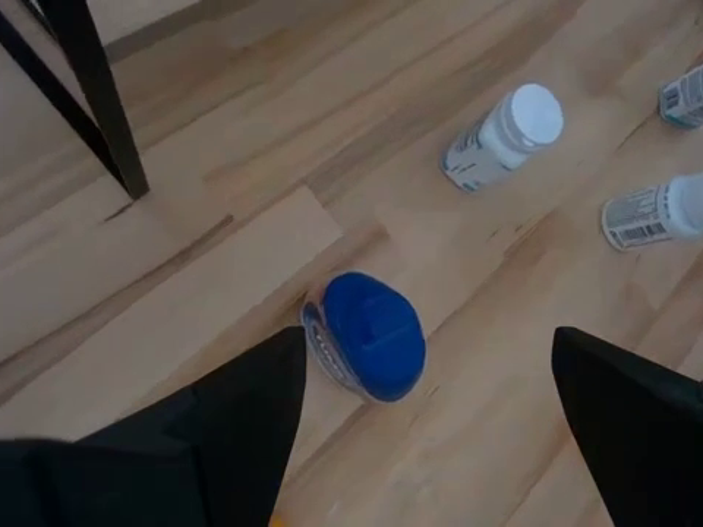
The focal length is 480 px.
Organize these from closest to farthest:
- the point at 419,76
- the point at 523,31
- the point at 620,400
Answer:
the point at 620,400 < the point at 419,76 < the point at 523,31

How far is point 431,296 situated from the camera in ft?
1.097

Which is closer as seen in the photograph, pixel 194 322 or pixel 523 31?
pixel 194 322

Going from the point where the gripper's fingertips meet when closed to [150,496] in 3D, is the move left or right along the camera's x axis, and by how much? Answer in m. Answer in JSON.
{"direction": "left", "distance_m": 0.040}

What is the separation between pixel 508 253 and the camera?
35.9 centimetres

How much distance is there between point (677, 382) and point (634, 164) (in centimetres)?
41.5

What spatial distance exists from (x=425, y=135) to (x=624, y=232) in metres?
0.185

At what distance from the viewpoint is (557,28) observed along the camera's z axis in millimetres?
409

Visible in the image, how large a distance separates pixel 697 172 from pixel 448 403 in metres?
0.352

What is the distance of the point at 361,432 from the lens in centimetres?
30.6

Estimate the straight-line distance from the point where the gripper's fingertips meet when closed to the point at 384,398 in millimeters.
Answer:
134

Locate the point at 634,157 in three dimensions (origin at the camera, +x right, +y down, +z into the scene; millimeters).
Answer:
(261, -98, 415)

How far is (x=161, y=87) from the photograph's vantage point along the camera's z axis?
30.1cm

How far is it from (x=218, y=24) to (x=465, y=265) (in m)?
0.234

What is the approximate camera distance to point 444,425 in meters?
0.323

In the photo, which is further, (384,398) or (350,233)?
(350,233)

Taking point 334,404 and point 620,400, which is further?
point 334,404

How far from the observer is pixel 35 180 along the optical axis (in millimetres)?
274

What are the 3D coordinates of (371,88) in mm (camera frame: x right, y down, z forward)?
(15, -127, 344)

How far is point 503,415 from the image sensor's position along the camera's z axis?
0.337 meters

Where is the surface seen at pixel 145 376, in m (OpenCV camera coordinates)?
(-0.115, 0.064, 0.275)

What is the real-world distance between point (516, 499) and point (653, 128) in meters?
0.360

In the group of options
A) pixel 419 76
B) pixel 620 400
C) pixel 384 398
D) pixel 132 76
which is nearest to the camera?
pixel 620 400

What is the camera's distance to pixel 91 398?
266 millimetres

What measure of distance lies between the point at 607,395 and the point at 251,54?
1.020 ft

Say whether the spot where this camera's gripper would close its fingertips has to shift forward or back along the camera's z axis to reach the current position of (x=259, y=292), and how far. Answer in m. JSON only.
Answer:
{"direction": "forward", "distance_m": 0.192}

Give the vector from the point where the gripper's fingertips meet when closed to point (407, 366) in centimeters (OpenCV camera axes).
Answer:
(0.8, 2.9, 11.8)
